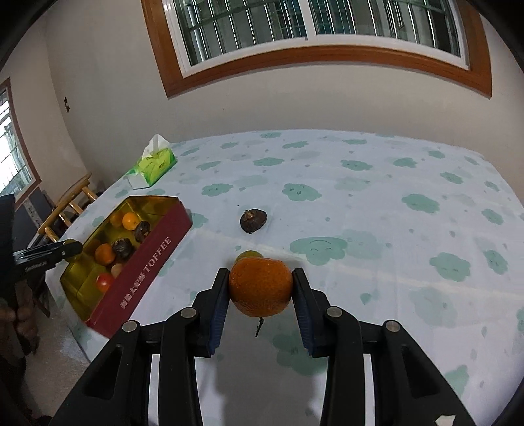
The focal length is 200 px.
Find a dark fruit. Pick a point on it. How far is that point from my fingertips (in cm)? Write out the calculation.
Where the fingertips would meet: pixel (262, 278), depth ≈ 12.9 cm
Dark fruit: pixel (252, 221), depth ≈ 26.7 cm
Ahead = object depth - fingertip depth = 26.7 - 12.9 = 13.8 cm
Right of the fingertips ≈ -1.1 cm
Down from the fingertips ≈ -3.8 cm
Straight-line distance = √(ahead² + right² + down²) = √(13.8² + (-1.1)² + (-3.8)²) = 14.4 cm
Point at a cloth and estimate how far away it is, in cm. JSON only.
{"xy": [393, 229], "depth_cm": 22.6}
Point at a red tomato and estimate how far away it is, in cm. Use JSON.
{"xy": [104, 281], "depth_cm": 22.6}
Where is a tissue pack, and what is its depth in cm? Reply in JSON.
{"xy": [152, 165], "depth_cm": 47.8}
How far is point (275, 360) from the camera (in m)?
0.15
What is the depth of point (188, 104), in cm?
85.7
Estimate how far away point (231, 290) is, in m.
0.10
